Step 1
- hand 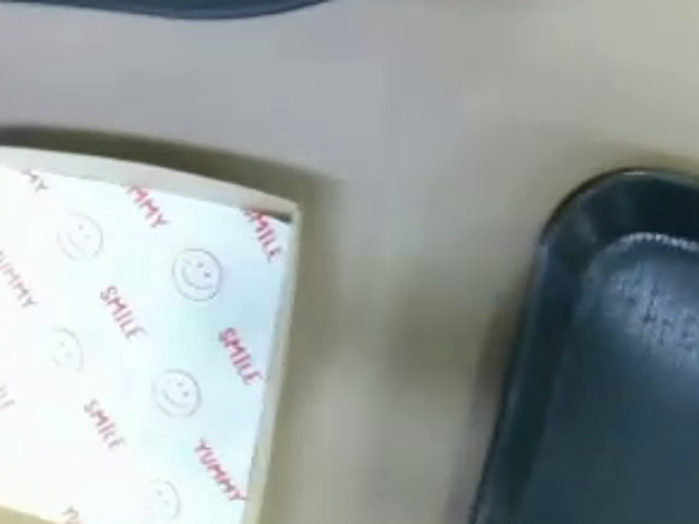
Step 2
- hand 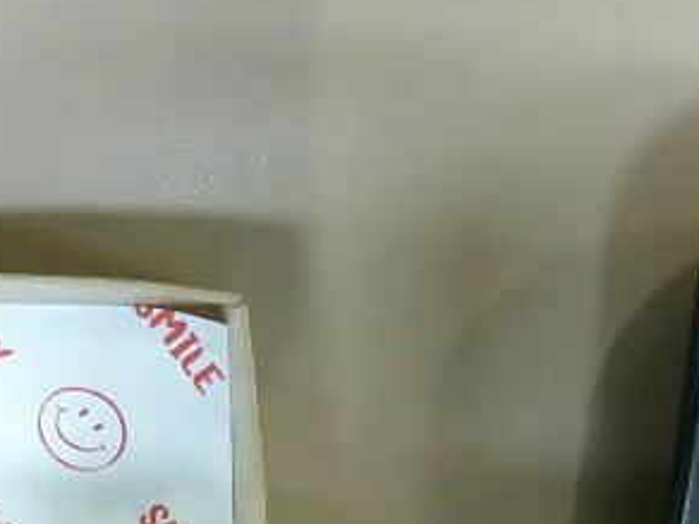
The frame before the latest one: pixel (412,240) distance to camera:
27.7 cm
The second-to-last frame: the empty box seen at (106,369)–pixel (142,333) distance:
2.0 cm
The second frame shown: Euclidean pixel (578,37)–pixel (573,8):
0.5 cm
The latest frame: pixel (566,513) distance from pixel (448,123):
7.9 cm
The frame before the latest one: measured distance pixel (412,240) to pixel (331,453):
7.9 cm
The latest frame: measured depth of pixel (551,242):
15.3 cm
